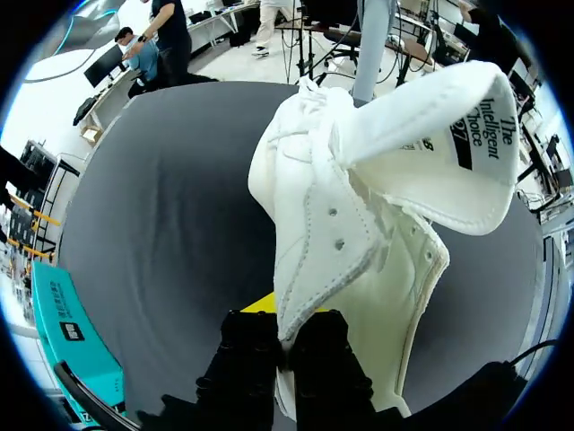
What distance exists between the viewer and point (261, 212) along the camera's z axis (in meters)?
0.239

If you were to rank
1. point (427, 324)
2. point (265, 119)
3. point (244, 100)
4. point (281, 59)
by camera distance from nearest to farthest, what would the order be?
point (427, 324)
point (265, 119)
point (244, 100)
point (281, 59)

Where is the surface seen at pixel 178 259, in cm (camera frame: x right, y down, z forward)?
(-15.1, 5.5, 23.3)

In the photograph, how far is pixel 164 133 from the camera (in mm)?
329

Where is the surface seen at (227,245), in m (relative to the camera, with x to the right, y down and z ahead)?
(-0.073, 0.032, 0.231)

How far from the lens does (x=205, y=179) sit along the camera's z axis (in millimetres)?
268

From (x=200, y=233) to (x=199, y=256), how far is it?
1.27 inches

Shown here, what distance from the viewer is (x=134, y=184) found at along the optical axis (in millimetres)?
294

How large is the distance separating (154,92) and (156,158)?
0.418m

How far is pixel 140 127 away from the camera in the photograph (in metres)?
0.366

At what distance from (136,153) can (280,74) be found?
77.38 inches

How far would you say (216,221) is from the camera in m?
0.244

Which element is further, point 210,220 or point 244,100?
point 244,100

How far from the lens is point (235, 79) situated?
1688 millimetres

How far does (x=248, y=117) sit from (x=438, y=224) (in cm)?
35.5

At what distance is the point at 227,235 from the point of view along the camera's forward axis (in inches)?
9.27

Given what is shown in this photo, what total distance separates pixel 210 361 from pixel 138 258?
0.652ft

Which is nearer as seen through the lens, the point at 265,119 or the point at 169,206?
the point at 169,206

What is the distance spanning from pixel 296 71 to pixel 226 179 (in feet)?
6.672

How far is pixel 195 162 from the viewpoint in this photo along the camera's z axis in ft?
0.926

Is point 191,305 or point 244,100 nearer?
point 191,305

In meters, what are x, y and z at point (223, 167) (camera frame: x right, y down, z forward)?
(-0.094, -0.080, 0.271)

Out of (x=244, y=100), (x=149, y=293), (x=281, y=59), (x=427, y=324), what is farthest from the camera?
(x=281, y=59)
